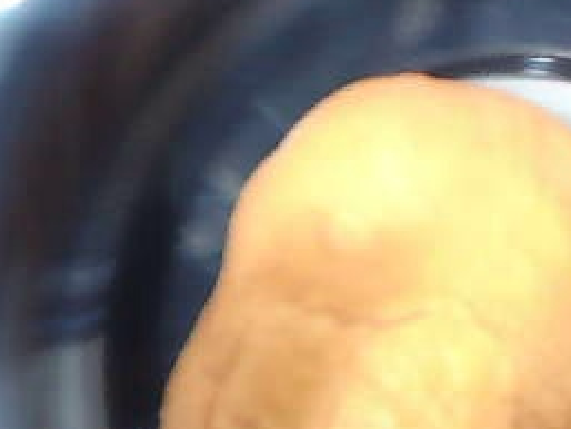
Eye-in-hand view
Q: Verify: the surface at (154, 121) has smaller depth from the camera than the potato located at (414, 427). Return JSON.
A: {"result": false}
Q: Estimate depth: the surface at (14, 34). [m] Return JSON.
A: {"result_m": 0.159}
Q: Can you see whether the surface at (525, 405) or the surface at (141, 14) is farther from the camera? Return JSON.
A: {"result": "surface at (141, 14)"}
